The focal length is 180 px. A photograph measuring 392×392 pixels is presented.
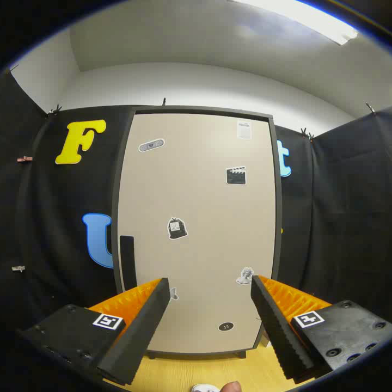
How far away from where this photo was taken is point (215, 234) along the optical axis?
0.302m

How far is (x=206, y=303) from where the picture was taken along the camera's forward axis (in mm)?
281

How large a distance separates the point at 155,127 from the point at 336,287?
1104mm

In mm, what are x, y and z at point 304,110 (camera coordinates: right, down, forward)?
(945, -907, 1212)

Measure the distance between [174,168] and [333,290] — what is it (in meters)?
1.026

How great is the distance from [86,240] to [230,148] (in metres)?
0.741

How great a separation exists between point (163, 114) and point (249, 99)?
1.068 meters

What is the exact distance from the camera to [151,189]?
1.020 ft

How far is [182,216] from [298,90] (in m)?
1.898

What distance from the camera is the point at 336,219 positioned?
28.43 inches

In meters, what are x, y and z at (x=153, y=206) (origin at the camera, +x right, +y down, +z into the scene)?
(-0.074, 0.022, 0.306)

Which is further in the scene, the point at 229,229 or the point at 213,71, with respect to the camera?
the point at 213,71

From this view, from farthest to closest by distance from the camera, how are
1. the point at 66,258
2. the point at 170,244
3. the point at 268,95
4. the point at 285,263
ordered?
the point at 268,95 > the point at 285,263 > the point at 66,258 > the point at 170,244

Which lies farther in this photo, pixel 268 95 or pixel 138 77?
pixel 268 95

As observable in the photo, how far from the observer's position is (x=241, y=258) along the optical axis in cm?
29.6

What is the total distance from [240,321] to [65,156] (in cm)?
103.0

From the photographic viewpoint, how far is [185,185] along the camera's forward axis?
31.5 centimetres

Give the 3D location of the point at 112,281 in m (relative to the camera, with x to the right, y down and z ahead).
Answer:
(-0.391, 0.441, 0.666)

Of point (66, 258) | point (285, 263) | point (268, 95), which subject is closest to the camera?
point (66, 258)

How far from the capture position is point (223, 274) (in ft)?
0.956

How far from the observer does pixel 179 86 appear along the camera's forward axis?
0.976 m

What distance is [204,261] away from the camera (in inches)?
11.58

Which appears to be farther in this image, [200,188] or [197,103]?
[197,103]
